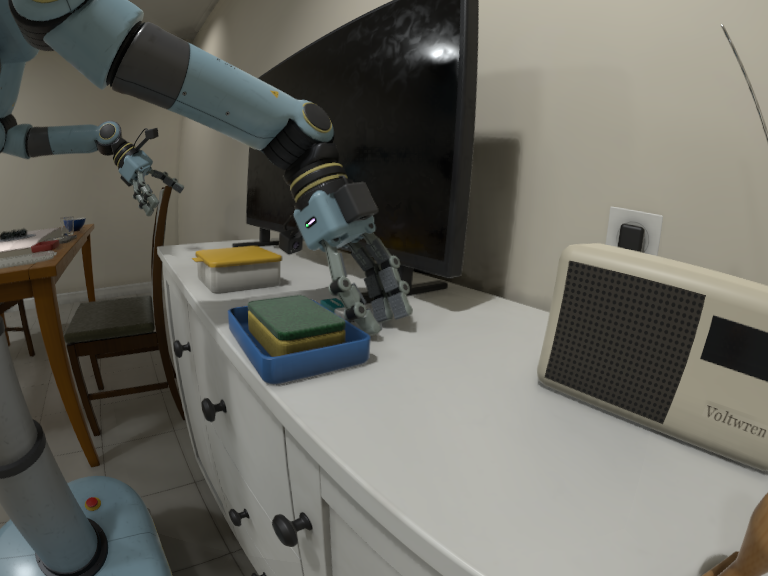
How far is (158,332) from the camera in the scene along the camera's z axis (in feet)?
3.839

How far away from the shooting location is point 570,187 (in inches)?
18.71

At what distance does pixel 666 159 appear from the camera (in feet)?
1.164

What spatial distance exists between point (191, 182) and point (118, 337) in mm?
1727

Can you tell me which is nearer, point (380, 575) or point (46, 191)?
point (380, 575)

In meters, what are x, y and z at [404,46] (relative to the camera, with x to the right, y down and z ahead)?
(0.030, -0.349, 0.432)

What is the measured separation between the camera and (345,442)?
8.03 inches

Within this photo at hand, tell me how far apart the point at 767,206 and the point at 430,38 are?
504mm

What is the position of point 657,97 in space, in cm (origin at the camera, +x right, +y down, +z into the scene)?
(38.1, -26.6, 34.2)

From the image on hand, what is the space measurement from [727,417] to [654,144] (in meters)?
0.381

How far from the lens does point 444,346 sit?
359 mm

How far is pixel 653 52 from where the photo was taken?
1.065 ft

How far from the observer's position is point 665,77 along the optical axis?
1.062 ft

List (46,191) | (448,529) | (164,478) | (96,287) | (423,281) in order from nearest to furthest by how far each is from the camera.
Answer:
(448,529) → (423,281) → (164,478) → (46,191) → (96,287)

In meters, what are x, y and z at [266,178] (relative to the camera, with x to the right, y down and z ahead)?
(-0.288, -0.268, 0.812)

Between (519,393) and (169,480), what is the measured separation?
1.249m

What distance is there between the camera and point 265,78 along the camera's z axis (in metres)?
0.787

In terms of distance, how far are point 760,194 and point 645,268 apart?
31.6 cm

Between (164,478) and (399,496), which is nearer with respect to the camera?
(399,496)

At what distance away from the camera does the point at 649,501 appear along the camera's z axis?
140mm

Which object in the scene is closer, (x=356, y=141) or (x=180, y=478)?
(x=356, y=141)

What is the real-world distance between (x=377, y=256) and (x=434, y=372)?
0.486 ft

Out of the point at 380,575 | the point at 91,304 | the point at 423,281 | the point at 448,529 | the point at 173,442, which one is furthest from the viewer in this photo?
the point at 91,304
